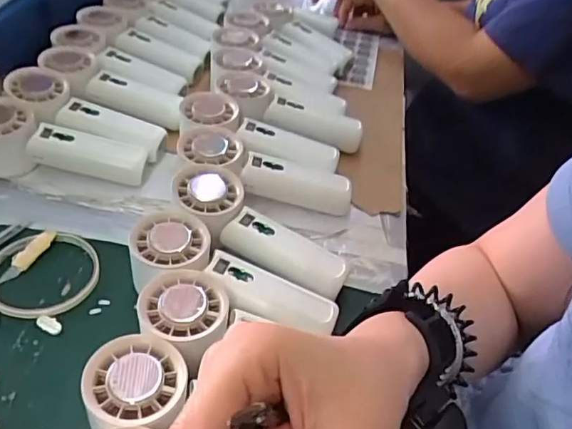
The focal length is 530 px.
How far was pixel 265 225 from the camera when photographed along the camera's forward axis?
430mm

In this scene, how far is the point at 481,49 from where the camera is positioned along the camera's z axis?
2.107 ft

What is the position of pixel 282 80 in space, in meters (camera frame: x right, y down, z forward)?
(-0.004, -0.149, 0.597)

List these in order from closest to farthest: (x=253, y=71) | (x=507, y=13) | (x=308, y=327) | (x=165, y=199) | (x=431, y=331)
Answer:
(x=431, y=331), (x=308, y=327), (x=165, y=199), (x=253, y=71), (x=507, y=13)

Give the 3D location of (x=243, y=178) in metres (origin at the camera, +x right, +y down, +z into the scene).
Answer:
(-0.037, -0.032, 0.475)

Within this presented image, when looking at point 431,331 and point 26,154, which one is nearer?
point 431,331

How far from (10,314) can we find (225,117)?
0.249m

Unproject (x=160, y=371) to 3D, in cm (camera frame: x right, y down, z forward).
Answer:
(-7.3, 9.2, 31.1)

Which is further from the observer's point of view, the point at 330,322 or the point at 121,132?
the point at 121,132

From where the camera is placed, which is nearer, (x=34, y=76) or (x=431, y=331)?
(x=431, y=331)

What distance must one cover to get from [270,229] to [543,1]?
1.463ft

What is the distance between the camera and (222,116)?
50.7cm

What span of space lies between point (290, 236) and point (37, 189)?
0.237 meters

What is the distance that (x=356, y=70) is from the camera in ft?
2.349

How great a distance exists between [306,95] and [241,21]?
176 mm

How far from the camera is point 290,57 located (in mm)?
649

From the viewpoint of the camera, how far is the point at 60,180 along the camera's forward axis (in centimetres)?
48.4

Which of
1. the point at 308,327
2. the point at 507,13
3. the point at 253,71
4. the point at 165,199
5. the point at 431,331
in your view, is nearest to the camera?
the point at 431,331

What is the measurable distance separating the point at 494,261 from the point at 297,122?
25.9cm

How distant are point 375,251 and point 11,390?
300mm

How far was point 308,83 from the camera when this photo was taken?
61.2 cm

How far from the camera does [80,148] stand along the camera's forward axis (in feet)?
1.572

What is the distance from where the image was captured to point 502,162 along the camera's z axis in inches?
26.96
